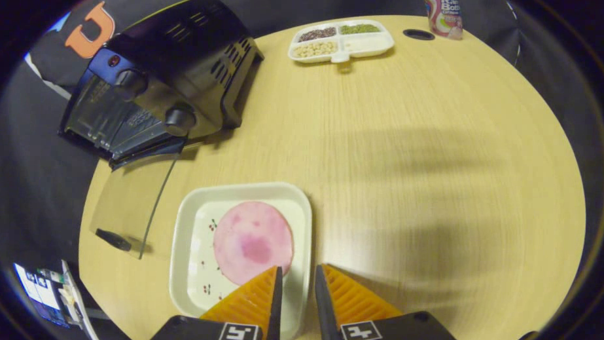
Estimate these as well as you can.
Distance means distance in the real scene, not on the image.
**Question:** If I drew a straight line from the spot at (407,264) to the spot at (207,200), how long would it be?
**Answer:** ~197 millimetres.

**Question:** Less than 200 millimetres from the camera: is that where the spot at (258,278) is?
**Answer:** Yes.

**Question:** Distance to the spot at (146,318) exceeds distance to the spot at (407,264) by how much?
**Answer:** ~35 millimetres.

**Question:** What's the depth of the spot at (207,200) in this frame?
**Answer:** ~201 millimetres.

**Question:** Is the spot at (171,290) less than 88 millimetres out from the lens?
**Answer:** No.

